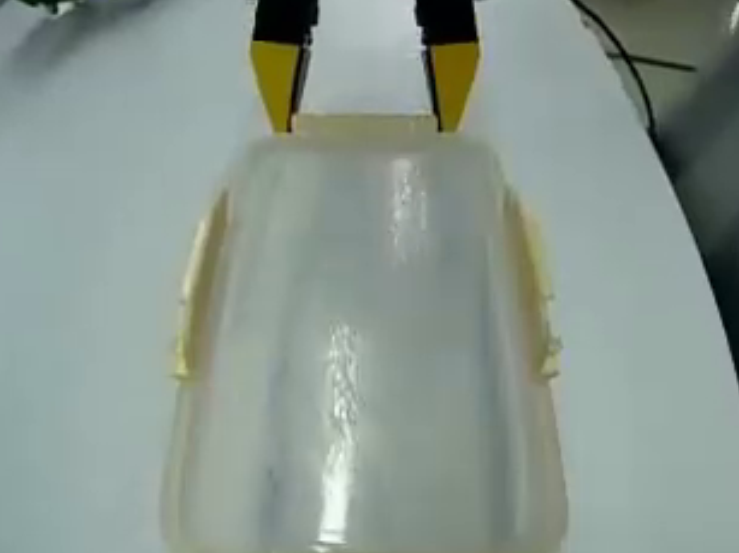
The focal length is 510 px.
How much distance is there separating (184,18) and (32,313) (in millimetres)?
428

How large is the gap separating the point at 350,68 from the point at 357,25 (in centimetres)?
9.0

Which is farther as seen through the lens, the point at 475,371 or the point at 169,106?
the point at 169,106

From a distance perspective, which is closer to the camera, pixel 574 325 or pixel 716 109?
pixel 574 325

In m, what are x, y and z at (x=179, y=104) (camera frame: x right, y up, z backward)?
(-0.168, 0.158, -0.416)

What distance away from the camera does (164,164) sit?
36.5 cm

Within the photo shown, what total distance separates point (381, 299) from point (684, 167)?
278 mm

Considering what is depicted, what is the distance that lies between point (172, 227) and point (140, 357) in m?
0.096

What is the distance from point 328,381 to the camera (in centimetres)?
18.5

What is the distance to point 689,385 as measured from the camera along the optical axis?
0.722 ft

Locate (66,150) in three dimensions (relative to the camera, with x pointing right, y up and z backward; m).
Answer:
(-0.283, 0.129, -0.411)

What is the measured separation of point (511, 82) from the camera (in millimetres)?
381

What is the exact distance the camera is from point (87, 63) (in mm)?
529

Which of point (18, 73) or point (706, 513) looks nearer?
point (706, 513)

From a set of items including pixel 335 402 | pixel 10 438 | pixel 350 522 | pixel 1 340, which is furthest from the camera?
pixel 1 340

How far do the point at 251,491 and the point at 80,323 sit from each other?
0.639 ft

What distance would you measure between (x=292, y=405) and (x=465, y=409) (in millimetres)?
63

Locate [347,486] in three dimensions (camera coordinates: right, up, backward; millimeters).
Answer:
(-8, -70, -161)

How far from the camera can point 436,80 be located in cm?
19.8

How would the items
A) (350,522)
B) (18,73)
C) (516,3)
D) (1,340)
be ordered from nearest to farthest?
1. (350,522)
2. (1,340)
3. (516,3)
4. (18,73)

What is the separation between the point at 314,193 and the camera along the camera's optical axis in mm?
230

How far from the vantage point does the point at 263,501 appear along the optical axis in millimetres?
160

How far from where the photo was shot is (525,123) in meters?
0.347
